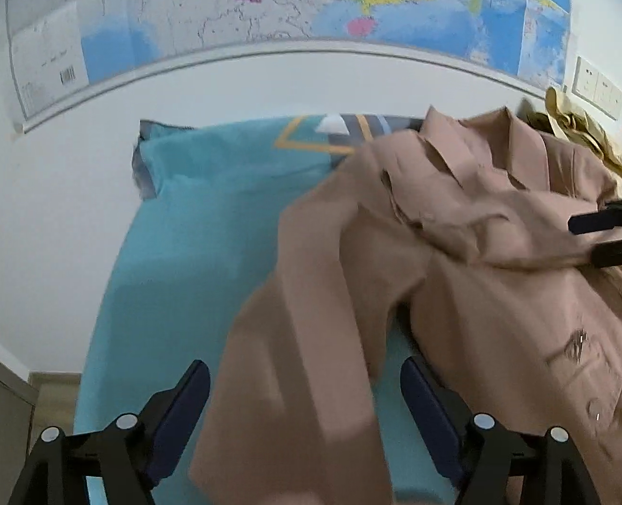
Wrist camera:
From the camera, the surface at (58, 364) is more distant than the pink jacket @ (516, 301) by 46.6cm.
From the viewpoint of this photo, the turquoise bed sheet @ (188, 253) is 24.0cm away.
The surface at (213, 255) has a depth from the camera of 23.7cm.
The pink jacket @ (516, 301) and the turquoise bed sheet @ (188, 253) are 27.0cm apart.
